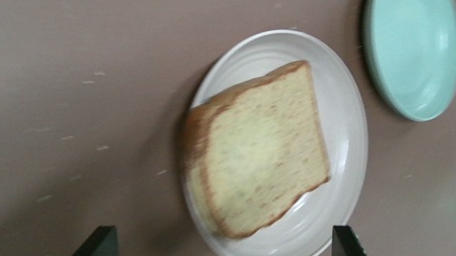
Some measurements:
Relative to the claw's center line in the wrist camera, how far up or down is the bread slice at (255, 143)? I need it in cm. Reply in plain English. -> About 1.6 cm up.
Tell me the horizontal and vertical moves to align the end effector with the blue plate at (413, 39). I need it in cm. Reply in plain English. -> 22.1 cm right and 10.7 cm up, roughly.
how much do we shift the wrist sideways to center the fingers on the bread slice at (255, 143)
I need it in cm. Reply in plain English. -> It's 1.5 cm right.
What is the depth gap between the gripper fingertips and the blue plate at (413, 39), along the approach direction only? I need it in cm. Reply in plain English. -> Still 31.2 cm.
Checking: how far is the bread slice at (255, 143) from my camera right now? I need it in cm. Reply in plain English. -> Estimated at 27.6 cm.
